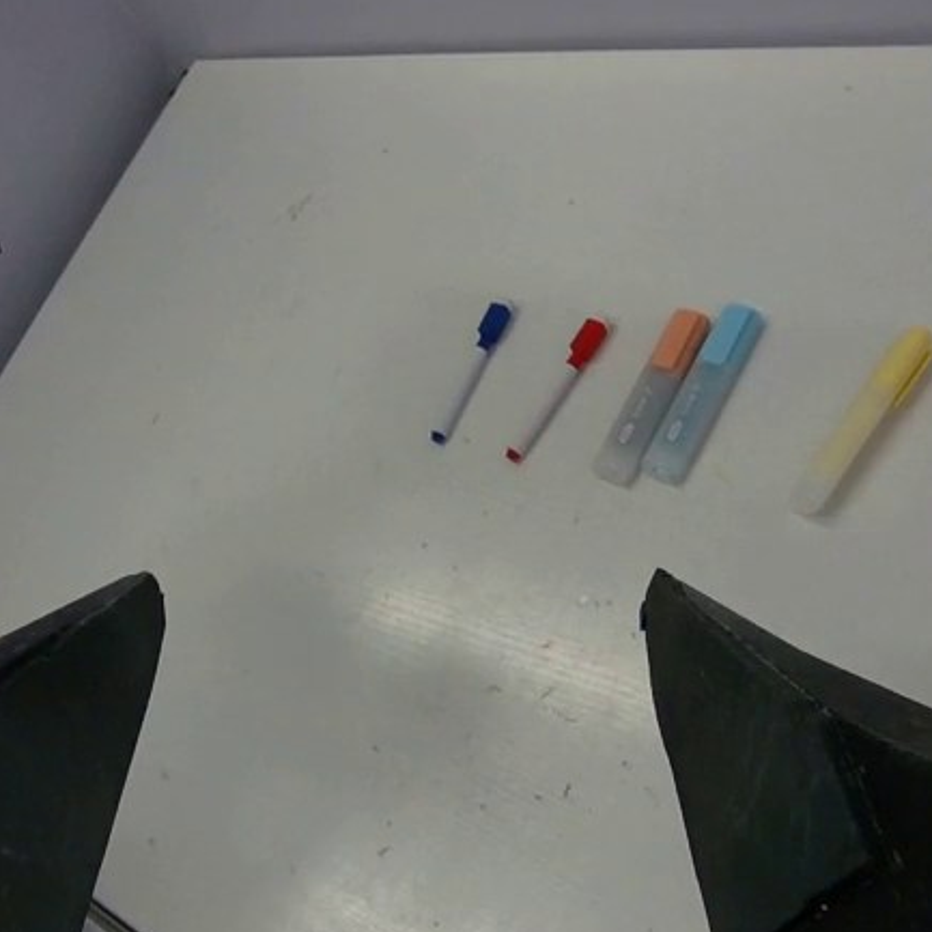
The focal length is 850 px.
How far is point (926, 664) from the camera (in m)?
0.401
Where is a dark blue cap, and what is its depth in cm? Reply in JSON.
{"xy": [493, 326], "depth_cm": 57.7}
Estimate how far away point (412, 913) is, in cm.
44.9
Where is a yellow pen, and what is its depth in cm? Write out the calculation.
Location: (866, 420)
Endpoints: (797, 510), (929, 330)
Apparent size = sqrt((929 - 797)^2 + (510 - 330)^2) = 223 px
Real size ≈ 11.9 cm
Depth = focal length * real size / apparent size = 850 * 11.9 / 223 = 45.4 cm
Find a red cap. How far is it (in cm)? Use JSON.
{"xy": [588, 343], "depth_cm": 53.9}
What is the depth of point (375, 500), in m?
0.566
